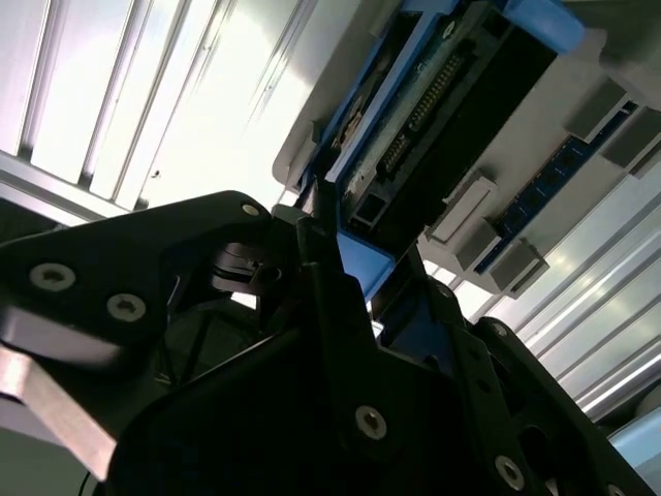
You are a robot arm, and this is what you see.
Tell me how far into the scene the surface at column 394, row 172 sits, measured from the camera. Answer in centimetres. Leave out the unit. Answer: 12.1
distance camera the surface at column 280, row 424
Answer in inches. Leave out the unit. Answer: 2.6
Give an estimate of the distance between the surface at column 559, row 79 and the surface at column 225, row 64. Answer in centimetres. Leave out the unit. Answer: 20.1
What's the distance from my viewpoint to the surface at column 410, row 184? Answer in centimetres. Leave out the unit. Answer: 11.9
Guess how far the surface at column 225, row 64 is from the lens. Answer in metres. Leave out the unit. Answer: 0.246
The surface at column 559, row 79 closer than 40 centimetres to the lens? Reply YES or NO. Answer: YES
